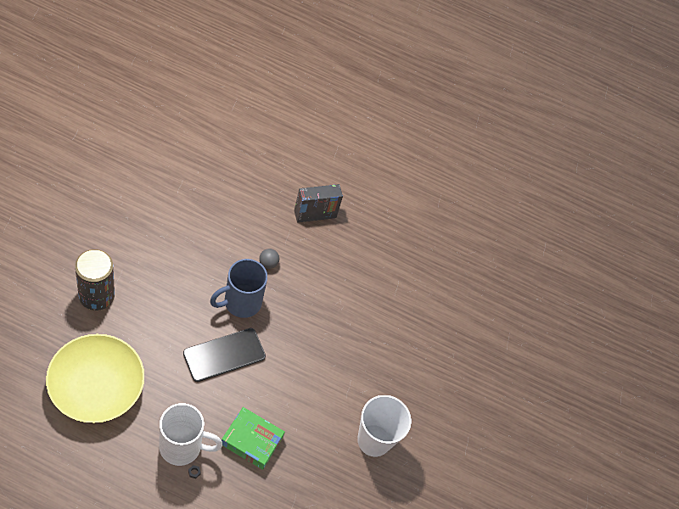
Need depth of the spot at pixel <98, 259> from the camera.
6.0 ft
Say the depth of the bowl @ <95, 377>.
6.0 ft
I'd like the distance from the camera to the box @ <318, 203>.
6.6 ft
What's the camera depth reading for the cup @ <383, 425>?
6.1 ft
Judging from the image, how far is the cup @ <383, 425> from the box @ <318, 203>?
1.5 ft
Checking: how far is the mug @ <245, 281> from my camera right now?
6.4 ft
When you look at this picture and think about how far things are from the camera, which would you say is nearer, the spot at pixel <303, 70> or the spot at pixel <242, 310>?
the spot at pixel <242, 310>
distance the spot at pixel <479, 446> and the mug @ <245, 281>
1.8 ft
